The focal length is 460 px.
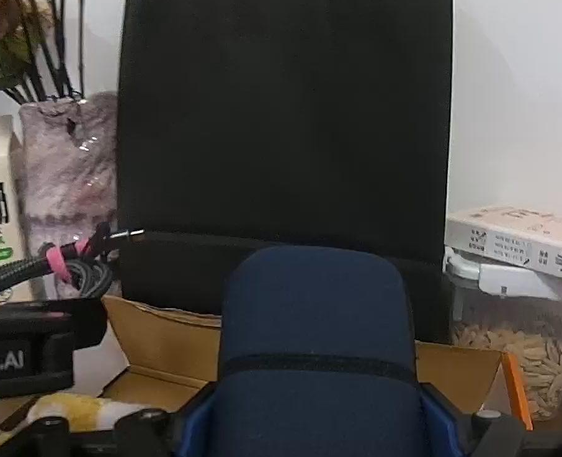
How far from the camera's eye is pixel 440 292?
0.917 ft

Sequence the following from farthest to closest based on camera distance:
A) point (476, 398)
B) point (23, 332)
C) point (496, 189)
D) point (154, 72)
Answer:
point (496, 189) → point (154, 72) → point (476, 398) → point (23, 332)

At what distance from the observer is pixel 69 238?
0.368 metres

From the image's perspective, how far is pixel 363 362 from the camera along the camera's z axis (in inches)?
4.83

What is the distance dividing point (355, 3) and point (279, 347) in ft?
0.725

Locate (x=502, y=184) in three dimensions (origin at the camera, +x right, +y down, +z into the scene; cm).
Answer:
(18.5, -4.1, 35.7)

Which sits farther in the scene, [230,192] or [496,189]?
[496,189]

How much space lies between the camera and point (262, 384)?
116 mm

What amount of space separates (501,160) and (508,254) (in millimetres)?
122

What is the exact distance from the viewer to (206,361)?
1.135 feet

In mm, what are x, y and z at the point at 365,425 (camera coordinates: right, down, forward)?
(21, 49, 106)

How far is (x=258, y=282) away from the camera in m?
0.149

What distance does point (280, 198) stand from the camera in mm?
307

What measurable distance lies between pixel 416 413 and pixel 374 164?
187 mm

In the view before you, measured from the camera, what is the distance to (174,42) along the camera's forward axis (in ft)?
1.024

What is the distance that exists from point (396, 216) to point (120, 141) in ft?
0.709

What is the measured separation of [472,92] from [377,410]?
1.039ft

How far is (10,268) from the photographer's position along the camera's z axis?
20.4cm

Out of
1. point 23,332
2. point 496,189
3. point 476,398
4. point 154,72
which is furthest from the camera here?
point 496,189

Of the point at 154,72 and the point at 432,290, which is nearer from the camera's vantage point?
the point at 432,290

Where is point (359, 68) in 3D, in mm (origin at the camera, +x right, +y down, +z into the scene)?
(46, -98, 266)

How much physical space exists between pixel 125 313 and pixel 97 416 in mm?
134

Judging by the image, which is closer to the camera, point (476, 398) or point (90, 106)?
point (476, 398)
